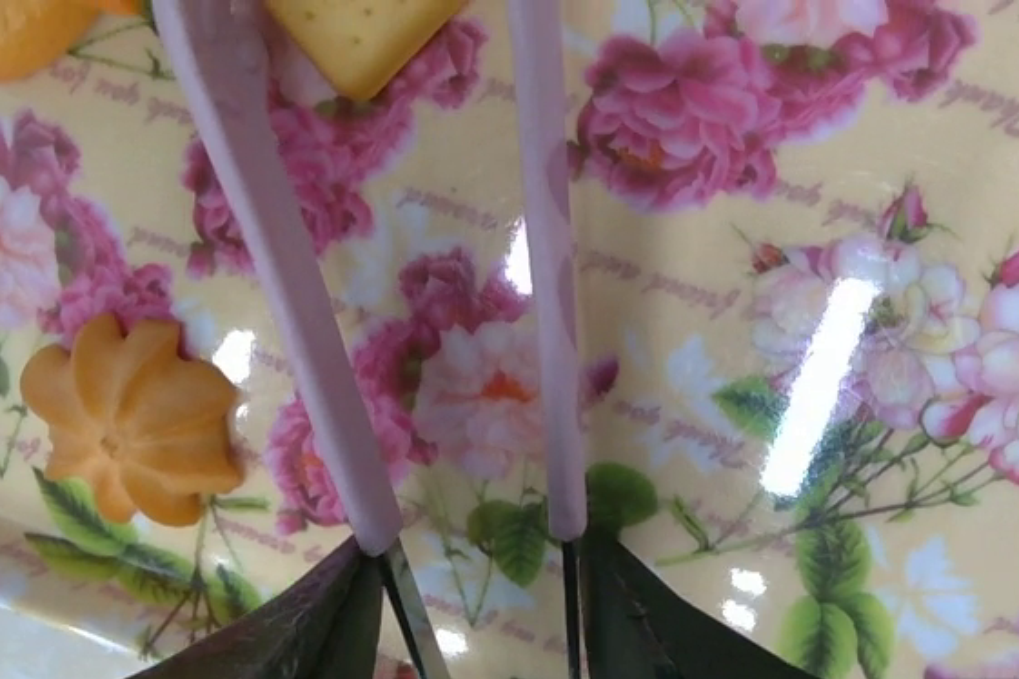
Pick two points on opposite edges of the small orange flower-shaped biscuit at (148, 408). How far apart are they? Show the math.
Physical span ≈ 3.6 cm
Endpoints: (69, 478), (205, 360)
Span in the image = √((205 − 69)² + (478 − 360)²) = 180 px
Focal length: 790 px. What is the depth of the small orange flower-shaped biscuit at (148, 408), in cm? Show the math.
Distance = focal length × physical span / span in the image = 790 × 3.6 / 180 = 15.8 cm
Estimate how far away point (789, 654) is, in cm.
15.5
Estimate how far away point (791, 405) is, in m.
0.141
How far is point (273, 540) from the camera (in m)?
0.163
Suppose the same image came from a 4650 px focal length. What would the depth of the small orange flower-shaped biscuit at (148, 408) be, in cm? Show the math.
Distance = focal length × physical span / span in the image = 4650 × 3.6 / 180 = 93.0 cm
